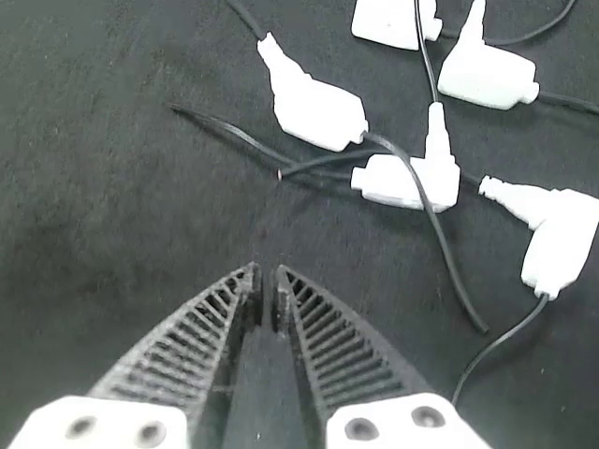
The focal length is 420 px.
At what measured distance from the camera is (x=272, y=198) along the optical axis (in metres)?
0.241

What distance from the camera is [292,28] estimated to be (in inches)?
10.69

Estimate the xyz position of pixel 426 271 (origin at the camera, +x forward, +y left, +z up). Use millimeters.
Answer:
(229, -63, -25)

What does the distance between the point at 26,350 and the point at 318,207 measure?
0.171 m

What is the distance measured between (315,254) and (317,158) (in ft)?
0.189

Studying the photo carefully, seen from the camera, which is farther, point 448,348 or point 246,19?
point 246,19

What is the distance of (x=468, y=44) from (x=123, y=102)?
206 millimetres

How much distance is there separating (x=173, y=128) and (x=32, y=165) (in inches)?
3.27

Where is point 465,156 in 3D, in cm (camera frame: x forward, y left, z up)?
(24.9, -9.1, 4.0)

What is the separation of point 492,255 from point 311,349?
169 mm

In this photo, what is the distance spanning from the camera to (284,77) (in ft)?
0.841

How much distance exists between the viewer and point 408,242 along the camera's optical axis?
233 millimetres

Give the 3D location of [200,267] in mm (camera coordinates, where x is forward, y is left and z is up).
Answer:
(231, 60, -24)

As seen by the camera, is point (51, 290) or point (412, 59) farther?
point (412, 59)

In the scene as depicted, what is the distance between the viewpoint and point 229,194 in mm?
242

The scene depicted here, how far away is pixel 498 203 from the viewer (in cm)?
24.1

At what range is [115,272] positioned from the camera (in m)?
0.231

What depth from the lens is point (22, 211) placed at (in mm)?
239

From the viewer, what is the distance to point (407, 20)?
0.849ft

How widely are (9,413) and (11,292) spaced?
62mm

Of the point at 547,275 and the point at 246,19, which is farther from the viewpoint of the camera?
the point at 246,19
